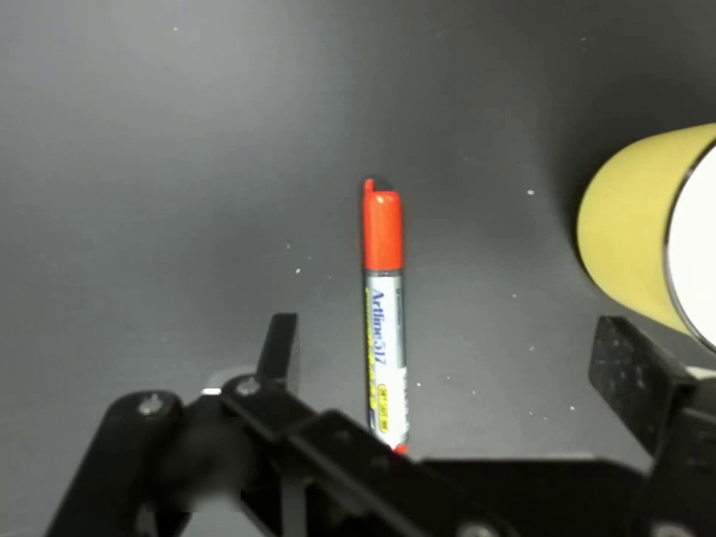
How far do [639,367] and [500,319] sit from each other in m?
0.15

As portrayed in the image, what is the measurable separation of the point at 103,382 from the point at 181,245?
0.08 meters

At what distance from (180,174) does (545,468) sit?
224 millimetres

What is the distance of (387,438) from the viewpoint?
27.5 centimetres

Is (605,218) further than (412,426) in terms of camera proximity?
No

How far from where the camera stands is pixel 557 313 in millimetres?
286

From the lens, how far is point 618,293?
0.25 metres

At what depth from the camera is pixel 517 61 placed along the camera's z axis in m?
0.27

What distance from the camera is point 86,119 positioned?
0.26 meters

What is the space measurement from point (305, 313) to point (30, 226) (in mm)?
142

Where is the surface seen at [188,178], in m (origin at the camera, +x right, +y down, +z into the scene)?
(-0.083, -0.044, 0.267)

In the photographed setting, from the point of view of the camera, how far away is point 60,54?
0.26 meters

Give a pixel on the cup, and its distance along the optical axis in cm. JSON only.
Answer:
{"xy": [709, 231], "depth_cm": 19.0}

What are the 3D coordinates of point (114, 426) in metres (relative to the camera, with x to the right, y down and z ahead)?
(-0.045, 0.029, 0.100)

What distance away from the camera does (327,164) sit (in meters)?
0.27

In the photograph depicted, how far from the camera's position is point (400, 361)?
27.1 cm

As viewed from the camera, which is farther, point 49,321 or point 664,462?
point 49,321

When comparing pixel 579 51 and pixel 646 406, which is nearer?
pixel 646 406
